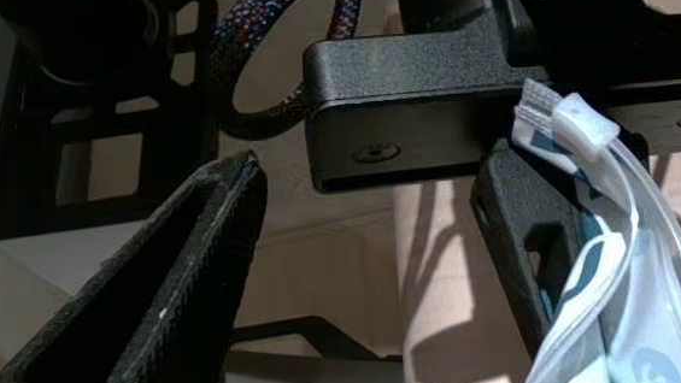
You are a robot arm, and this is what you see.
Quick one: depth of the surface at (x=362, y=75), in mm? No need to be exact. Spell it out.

one hundred sixty-four millimetres

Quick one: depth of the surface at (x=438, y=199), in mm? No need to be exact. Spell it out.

three hundred eighty-one millimetres

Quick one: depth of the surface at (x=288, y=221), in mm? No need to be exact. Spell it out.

one thousand three hundred seventy-eight millimetres

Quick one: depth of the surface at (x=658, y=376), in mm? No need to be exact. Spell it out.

one hundred forty millimetres

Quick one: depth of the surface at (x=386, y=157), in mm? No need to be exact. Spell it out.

one hundred eighty-nine millimetres

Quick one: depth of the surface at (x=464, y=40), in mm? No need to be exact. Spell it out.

one hundred seventy millimetres

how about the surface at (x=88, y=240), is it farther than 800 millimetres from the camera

no

